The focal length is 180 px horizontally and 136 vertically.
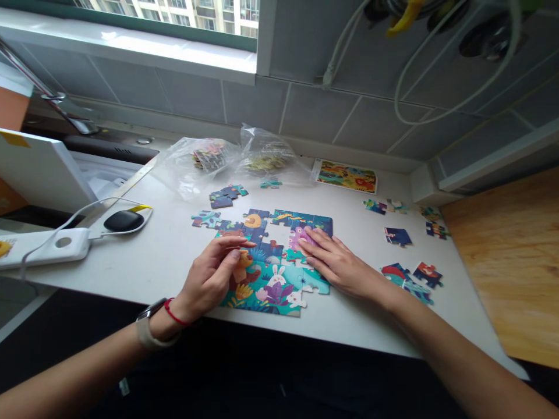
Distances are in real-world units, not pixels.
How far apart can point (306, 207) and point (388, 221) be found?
195 mm

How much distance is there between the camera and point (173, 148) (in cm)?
31.1

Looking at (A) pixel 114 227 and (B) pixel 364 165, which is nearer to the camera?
(A) pixel 114 227

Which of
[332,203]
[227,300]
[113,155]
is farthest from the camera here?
[113,155]

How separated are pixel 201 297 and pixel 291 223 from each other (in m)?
0.23

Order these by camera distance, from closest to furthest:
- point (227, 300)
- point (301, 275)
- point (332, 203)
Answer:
point (227, 300) → point (301, 275) → point (332, 203)

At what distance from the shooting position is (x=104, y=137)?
1.550 feet

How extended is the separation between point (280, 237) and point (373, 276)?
17.5 centimetres

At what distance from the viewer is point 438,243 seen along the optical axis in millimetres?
420

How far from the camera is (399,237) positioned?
40.9 centimetres

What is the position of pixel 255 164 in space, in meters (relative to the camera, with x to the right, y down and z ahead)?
(-0.061, -0.149, 0.444)

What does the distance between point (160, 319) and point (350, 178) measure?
1.712 ft

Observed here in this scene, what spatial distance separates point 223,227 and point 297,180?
0.24 meters

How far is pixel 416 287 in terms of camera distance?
350mm

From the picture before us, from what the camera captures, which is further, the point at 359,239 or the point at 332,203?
the point at 332,203

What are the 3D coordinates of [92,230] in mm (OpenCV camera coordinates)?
(-329, 49, 303)

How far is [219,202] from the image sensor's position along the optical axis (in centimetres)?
39.3

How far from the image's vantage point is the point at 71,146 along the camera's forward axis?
1.652 ft

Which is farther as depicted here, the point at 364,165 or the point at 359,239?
the point at 364,165

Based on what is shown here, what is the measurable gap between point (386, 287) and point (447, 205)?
0.37 m

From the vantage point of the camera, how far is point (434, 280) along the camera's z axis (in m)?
0.37

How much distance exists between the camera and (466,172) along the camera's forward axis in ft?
1.27

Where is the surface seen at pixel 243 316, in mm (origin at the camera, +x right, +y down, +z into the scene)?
(-55, 212, 278)
